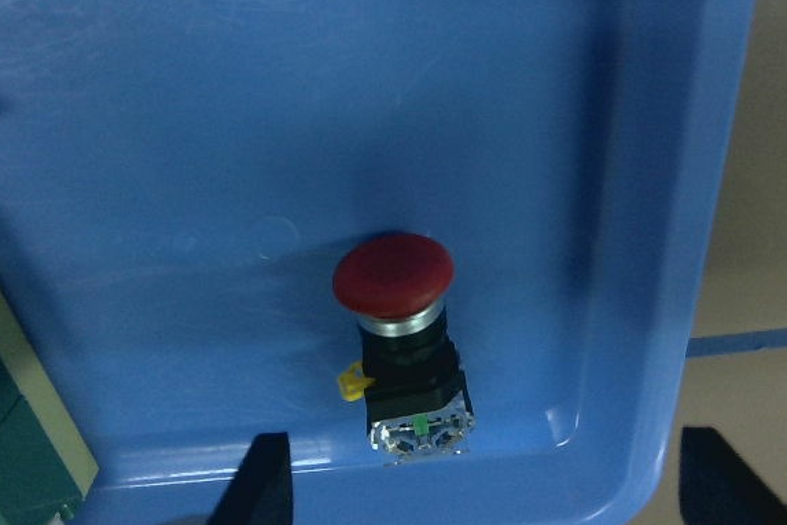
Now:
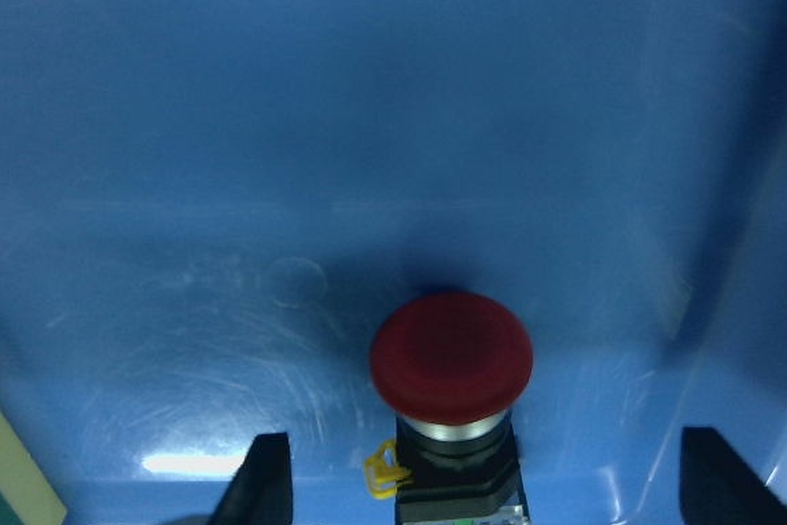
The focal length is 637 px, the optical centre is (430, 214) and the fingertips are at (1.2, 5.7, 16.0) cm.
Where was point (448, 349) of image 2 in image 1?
[391, 267]
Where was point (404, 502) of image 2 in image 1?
[371, 400]
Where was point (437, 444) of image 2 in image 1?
[389, 342]
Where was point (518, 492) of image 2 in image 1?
[462, 392]
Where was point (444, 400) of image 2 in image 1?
[389, 297]
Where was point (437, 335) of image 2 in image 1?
[382, 259]
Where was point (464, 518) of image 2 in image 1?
[420, 413]
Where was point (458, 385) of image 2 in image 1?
[398, 288]
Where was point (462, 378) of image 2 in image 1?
[401, 283]
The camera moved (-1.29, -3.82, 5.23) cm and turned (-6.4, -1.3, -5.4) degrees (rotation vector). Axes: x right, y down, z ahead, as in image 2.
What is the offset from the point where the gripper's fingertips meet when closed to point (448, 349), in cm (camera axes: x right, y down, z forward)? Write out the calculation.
In image 1: (391, 267)
Lens distortion: small
With the camera's turn undone = (391, 267) rotated by (6.4, 1.3, 5.4) degrees = (404, 193)
Parallax in y = 193 - 349 = -156 px
Pixels from centre = 193 - 214 = -21 px
Depth = (focal length * move down - pixels from centre * move ahead) / parallax = (637 * (-3.82) - (-21) * 5.23) / (-156) = (-2433.34 - (-109.83)) / (-156) = -2323.51 / (-156) = 14.9 cm
Right of the camera = (x - centre x) * depth / focal length = (448 - 430) * 14.9 / 637 = 0.4 cm
Down from the camera = (y - centre y) * depth / focal length = (349 - 214) * 14.9 / 637 = 3.2 cm
Offset = (right, down, depth) - fingertips = (0.4, 3.2, 14.9) - (1.2, 5.7, 16.0) = (-0.8, -2.5, -1.1) cm
Between the fingers? no
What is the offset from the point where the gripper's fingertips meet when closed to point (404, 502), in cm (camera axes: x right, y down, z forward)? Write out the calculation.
In image 1: (371, 400)
Lens distortion: small
With the camera's turn undone = (371, 400) rotated by (6.4, 1.3, 5.4) degrees = (373, 319)
Parallax in y = 319 - 502 = -183 px
Pixels from centre = 319 - 214 = 105 px
Depth = (focal length * move down - pixels from centre * move ahead) / parallax = (637 * (-3.82) - 105 * 5.23) / (-183) = (-2433.34 - 549.15) / (-183) = -2982.49 / (-183) = 16.3 cm
Right of the camera = (x - centre x) * depth / focal length = (404 - 430) * 16.3 / 637 = -0.7 cm
Down from the camera = (y - centre y) * depth / focal length = (502 - 214) * 16.3 / 637 = 7.4 cm
Offset = (right, down, depth) - fingertips = (-0.7, 7.4, 16.3) - (1.2, 5.7, 16.0) = (-1.9, 1.7, 0.3) cm
Between the fingers? maybe
